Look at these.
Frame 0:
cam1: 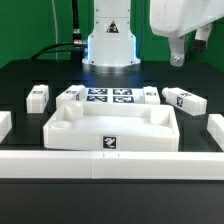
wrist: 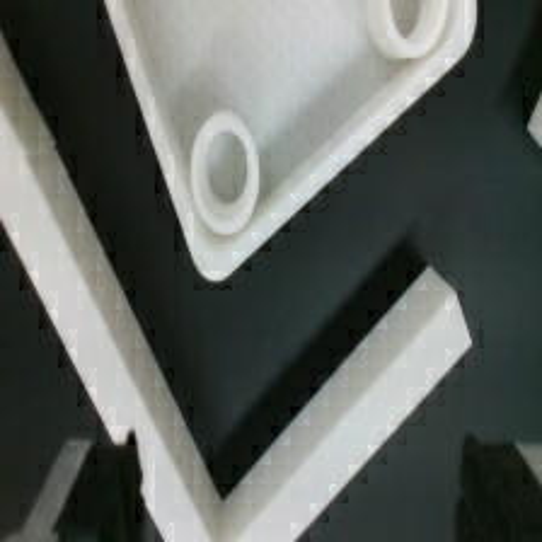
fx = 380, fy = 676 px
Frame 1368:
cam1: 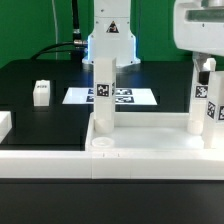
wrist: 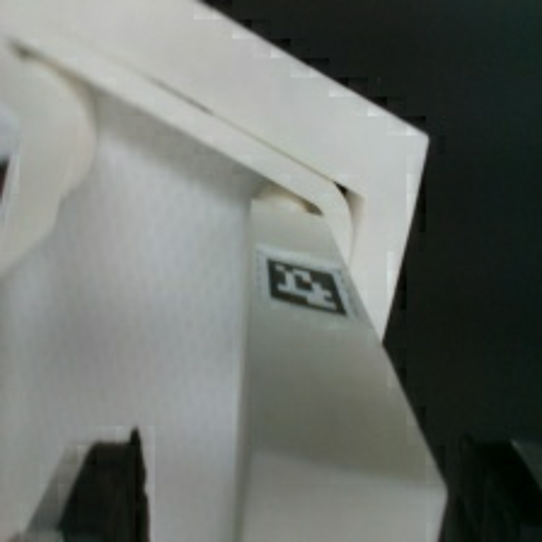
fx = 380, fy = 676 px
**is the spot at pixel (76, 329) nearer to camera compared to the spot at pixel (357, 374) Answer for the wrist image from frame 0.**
yes

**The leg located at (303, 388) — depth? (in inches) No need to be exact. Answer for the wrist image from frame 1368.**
3 inches

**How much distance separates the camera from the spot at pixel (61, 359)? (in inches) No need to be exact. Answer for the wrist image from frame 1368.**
7 inches

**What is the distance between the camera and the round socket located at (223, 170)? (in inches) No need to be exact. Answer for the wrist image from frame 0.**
8 inches

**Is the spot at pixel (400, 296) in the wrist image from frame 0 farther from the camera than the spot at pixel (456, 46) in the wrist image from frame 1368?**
yes

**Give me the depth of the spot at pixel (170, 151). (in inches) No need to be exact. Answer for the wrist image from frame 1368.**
7 inches

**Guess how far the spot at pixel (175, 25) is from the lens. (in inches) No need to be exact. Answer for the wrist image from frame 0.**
8 inches

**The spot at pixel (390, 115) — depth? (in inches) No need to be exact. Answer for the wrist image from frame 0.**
7 inches

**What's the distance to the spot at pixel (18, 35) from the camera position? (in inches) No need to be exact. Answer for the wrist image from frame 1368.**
6 inches

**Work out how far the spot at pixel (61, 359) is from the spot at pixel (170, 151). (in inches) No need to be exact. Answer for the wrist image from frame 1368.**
3 inches

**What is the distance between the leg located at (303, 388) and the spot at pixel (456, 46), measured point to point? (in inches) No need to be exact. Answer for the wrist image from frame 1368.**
6 inches

